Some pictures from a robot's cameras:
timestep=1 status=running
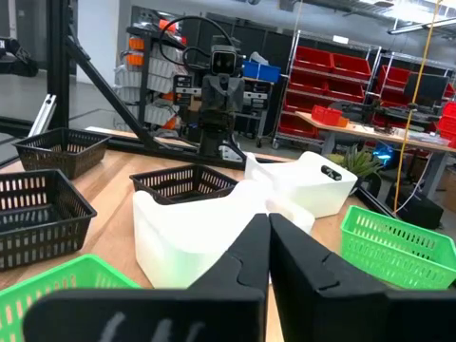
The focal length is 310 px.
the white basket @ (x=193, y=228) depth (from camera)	16.3 inches
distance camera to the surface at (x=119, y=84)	114.8 inches
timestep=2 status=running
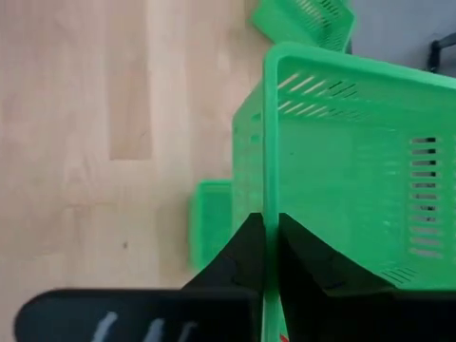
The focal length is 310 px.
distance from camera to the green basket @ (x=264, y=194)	3.8 inches
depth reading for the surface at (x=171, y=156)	14.3 inches
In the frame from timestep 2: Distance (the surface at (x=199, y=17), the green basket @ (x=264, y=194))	14.3 inches
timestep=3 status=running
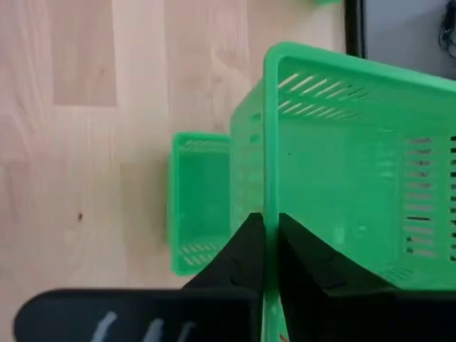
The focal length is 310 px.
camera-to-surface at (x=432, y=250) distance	7.3 inches
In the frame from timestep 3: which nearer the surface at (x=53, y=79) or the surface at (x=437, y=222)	the surface at (x=437, y=222)
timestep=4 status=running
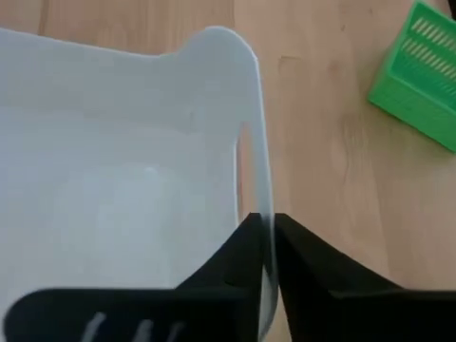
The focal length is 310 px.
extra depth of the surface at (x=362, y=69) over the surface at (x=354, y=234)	2.2 inches
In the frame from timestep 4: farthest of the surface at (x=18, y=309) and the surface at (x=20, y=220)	the surface at (x=20, y=220)
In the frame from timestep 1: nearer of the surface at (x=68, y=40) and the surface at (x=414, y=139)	the surface at (x=68, y=40)
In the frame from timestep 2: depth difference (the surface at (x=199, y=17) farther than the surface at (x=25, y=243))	4.1 inches
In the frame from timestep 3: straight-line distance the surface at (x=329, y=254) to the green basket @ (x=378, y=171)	5.8 inches
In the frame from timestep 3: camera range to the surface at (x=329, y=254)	2.8 inches
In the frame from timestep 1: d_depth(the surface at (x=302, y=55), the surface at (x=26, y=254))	159.5 inches
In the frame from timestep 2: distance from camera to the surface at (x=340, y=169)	7.4 inches
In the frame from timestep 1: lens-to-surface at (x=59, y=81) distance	27.0 inches
